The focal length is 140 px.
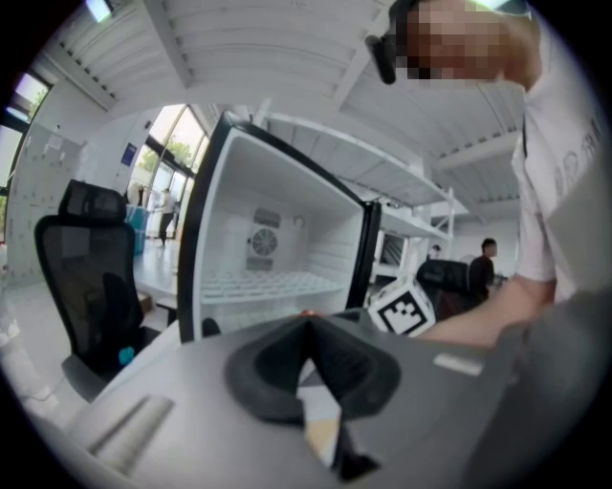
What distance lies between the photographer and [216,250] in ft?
1.115

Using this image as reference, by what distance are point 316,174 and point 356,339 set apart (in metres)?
0.273

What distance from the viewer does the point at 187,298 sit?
146 mm

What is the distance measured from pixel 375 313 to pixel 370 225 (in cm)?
28.9

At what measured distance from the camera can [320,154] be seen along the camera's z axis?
110.3 centimetres

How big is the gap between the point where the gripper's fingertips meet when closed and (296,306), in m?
0.474

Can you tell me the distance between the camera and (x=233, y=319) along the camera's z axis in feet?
1.245

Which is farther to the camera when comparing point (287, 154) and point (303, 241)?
point (303, 241)

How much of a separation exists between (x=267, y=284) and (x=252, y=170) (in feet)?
0.771

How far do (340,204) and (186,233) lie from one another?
13.94 inches

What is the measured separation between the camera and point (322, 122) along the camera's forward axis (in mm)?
1568

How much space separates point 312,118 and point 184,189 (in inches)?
153.93

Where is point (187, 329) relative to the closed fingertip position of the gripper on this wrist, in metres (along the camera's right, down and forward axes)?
(-0.169, 0.063, 0.035)

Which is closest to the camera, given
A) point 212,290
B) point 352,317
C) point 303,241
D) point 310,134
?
point 212,290

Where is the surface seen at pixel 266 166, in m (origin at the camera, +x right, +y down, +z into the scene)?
(-0.075, -0.143, 0.240)

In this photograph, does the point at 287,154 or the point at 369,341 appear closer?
the point at 369,341

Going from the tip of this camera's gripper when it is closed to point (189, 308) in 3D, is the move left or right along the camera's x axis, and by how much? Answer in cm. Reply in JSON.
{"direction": "left", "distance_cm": 16.0}

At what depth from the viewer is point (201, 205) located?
0.148 metres

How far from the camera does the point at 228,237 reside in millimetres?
358

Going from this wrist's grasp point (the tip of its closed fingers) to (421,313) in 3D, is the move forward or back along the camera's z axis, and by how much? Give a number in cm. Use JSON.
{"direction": "forward", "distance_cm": 3.2}

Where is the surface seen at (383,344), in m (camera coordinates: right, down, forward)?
(0.036, 0.047, 0.054)

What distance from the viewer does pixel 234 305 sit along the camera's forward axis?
388 millimetres

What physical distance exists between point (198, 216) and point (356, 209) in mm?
380

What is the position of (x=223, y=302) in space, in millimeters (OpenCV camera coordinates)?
(-123, 85, 186)

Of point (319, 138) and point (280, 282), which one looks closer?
point (280, 282)

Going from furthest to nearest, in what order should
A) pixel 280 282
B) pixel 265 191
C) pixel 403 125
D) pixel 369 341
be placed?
pixel 403 125, pixel 265 191, pixel 280 282, pixel 369 341

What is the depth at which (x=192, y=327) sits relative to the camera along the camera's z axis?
14.9 centimetres
